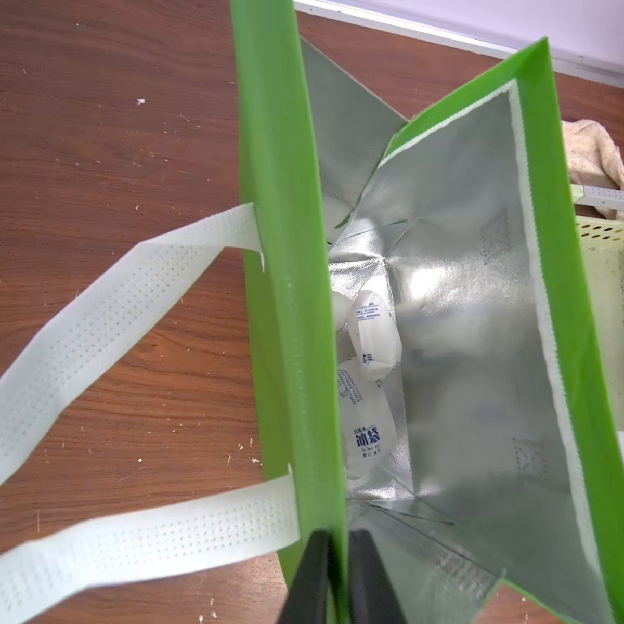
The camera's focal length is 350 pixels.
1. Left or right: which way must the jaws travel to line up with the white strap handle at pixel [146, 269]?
Left.
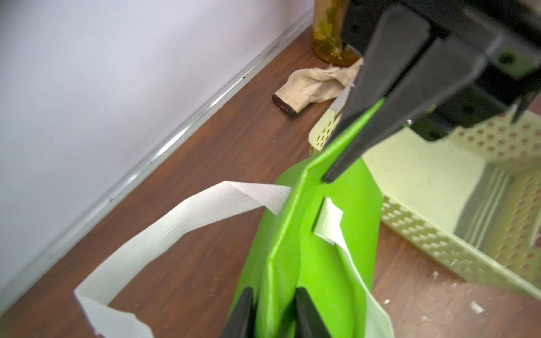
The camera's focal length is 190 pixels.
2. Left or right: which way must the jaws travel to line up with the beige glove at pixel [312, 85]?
Right.
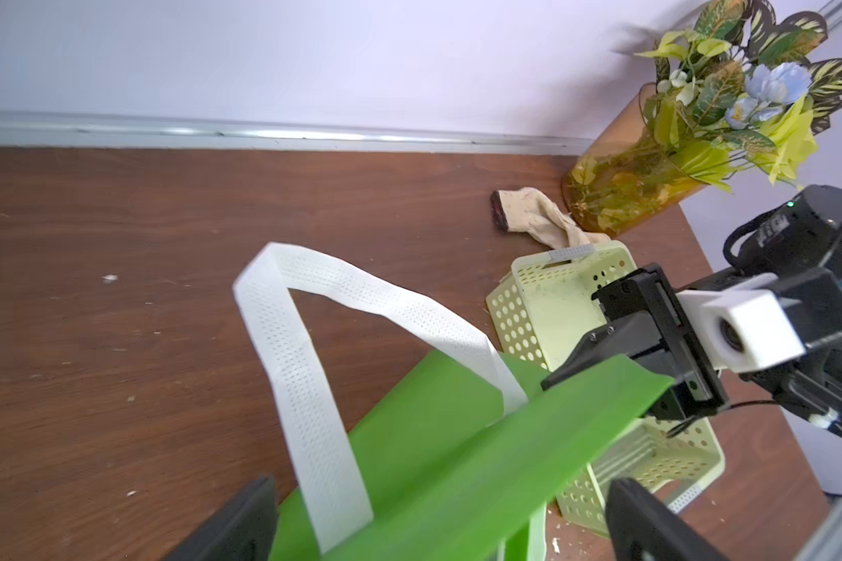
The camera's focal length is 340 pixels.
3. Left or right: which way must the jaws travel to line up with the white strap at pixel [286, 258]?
Left.
